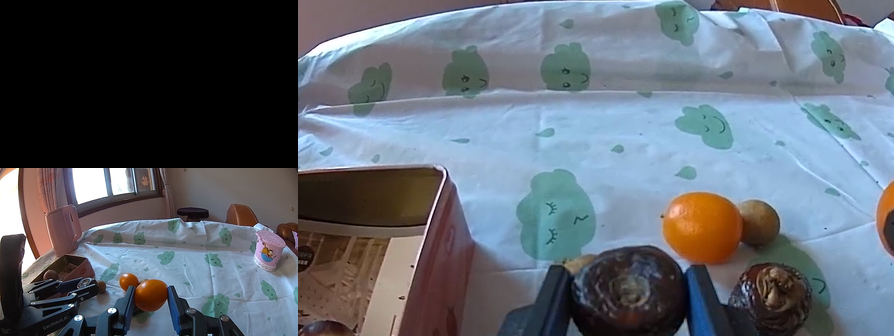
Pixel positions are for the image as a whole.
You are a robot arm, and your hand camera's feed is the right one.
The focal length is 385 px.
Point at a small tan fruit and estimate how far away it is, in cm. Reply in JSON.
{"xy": [759, 221], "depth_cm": 19.0}
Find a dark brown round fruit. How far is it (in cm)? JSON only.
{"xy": [627, 299], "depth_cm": 10.6}
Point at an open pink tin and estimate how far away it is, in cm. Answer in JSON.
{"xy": [451, 227], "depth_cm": 15.6}
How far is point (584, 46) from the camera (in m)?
0.332
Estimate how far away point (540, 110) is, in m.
0.300
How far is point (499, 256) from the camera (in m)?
0.186
